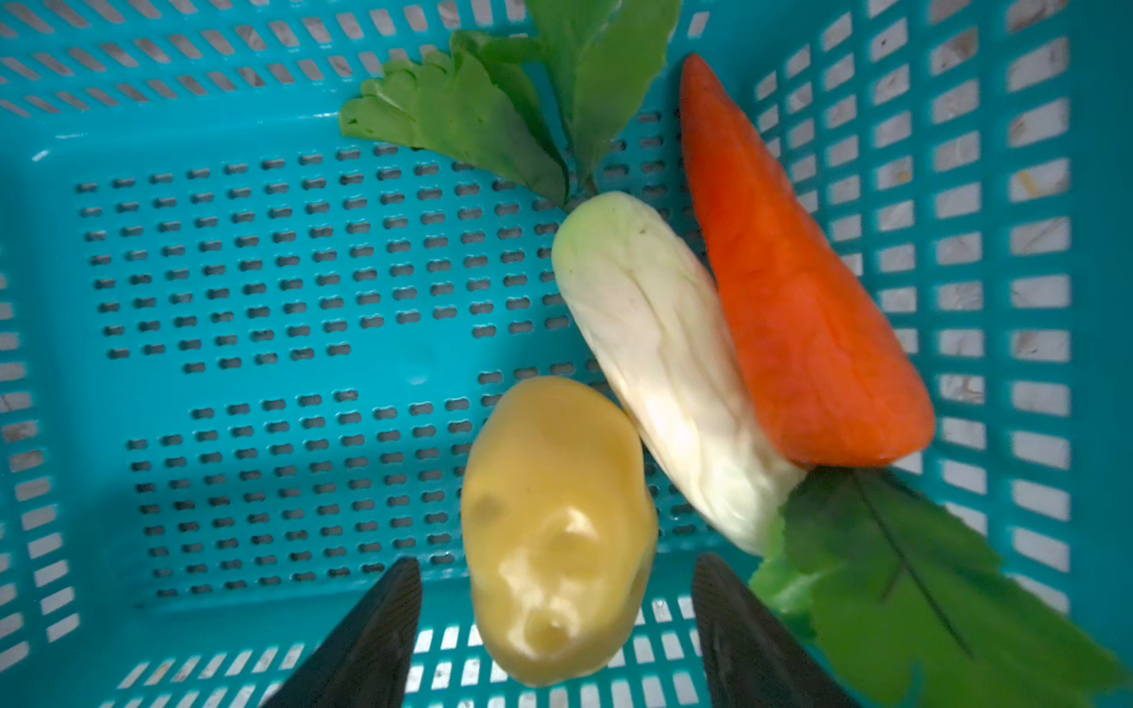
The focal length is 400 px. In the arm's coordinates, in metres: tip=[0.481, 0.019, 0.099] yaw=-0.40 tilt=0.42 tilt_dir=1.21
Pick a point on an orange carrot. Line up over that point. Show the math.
Orange carrot: at (844, 406)
Where the gripper would land: (555, 531)
Gap right in the picture: about 0.075 m
Gap up in the picture: about 0.036 m
Picture right, in the arm's axes = (cos(yaw), sin(yaw)) = (cos(-0.40), sin(-0.40)) = (0.921, -0.389)
Picture up, in the arm's axes = (-sin(yaw), cos(yaw)) = (0.389, 0.921)
Move = gap right * picture right + gap up * picture up = 0.075 * (0.921, -0.389) + 0.036 * (0.389, 0.921) = (0.083, 0.004) m
Goal = tip + move = (0.481, 0.019) + (0.083, 0.004) = (0.564, 0.023) m
Length of the move = sqrt(0.083^2 + 0.004^2) = 0.083 m
Lined up before the move (within 0.02 m)? 0.083 >= 0.02, so no
